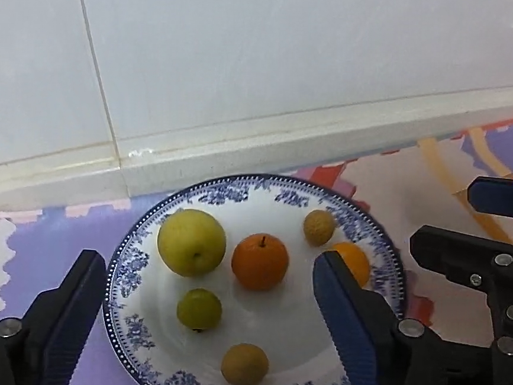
Question: Is the green fruit @ (192, 239) narrow enough for gripper fingers that max out at 10 cm? True or false?
Answer: True

Question: how far and which way, in camera directions (left/right, up/down, forward/back), is the orange @ (261, 257) from the green fruit @ (192, 239)? Answer in cm. A rough figure will do.
Answer: 5 right / 1 down / 1 back

Question: width of the orange @ (261, 257) less than 2 cm? True or false?
Answer: False

